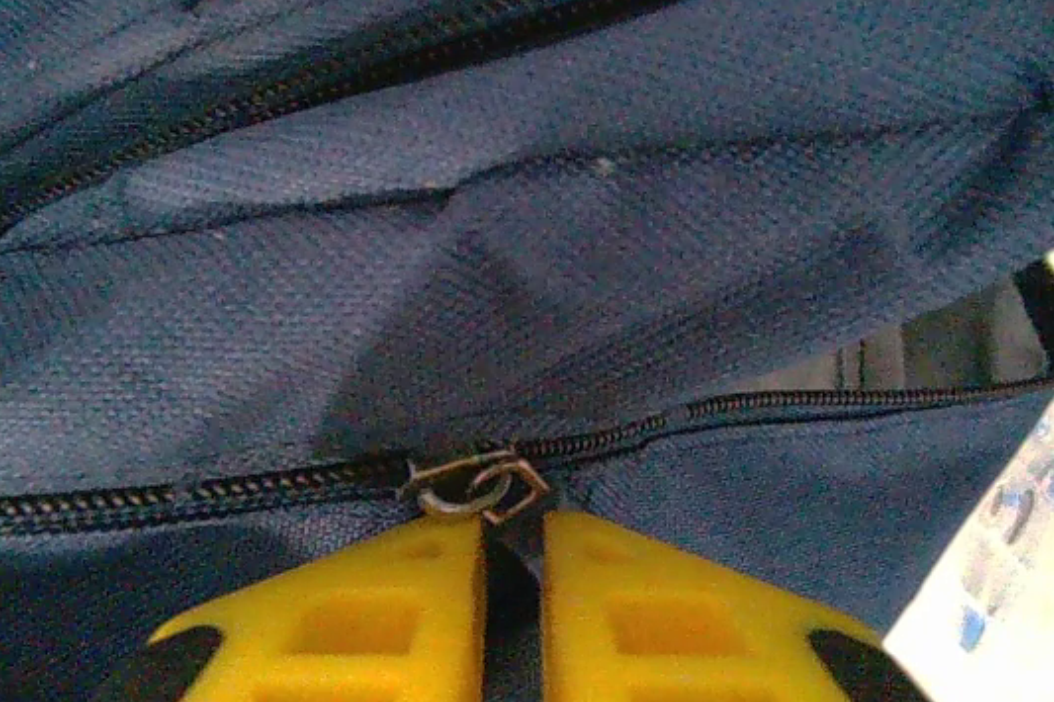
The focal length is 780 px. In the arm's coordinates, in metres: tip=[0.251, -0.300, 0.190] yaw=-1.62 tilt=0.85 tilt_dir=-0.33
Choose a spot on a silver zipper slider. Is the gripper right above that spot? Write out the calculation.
Silver zipper slider: pixel (473, 485)
Going straight down, the gripper lands at: (513, 549)
Error right in the picture ~ -0.006 m
Error up in the picture ~ 0.007 m
Picture right, in the arm's axes = (cos(yaw), sin(yaw)) = (cos(-1.62), sin(-1.62)) = (-0.049, -0.999)
Picture up, in the arm's axes = (-sin(yaw), cos(yaw)) = (0.999, -0.049)
Move = error right * picture right + error up * picture up = -0.006 * (-0.049, -0.999) + 0.007 * (0.999, -0.049) = (0.007, 0.006) m
Goal = tip + move = (0.251, -0.300) + (0.007, 0.006) = (0.258, -0.294) m
Distance to move = sqrt(0.007**2 + 0.006**2) = 0.009 m
Lined up (within 0.02 m)? 0.009 < 0.02, so yes
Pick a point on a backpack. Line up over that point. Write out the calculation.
Backpack: pixel (635, 141)
Going straight down, the gripper lands at: (513, 549)
Error right in the picture ~ -0.002 m
Error up in the picture ~ 0.033 m
Picture right, in the arm's axes = (cos(yaw), sin(yaw)) = (cos(-1.62), sin(-1.62)) = (-0.049, -0.999)
Picture up, in the arm's axes = (-sin(yaw), cos(yaw)) = (0.999, -0.049)
Move = error right * picture right + error up * picture up = -0.002 * (-0.049, -0.999) + 0.033 * (0.999, -0.049) = (0.033, 0.000) m
Goal = tip + move = (0.251, -0.300) + (0.033, 0.000) = (0.284, -0.300) m
Distance to move = sqrt(0.033**2 + 0.000**2) = 0.033 m
Lined up to begin with (within 0.02 m)? 0.033 >= 0.02, so no
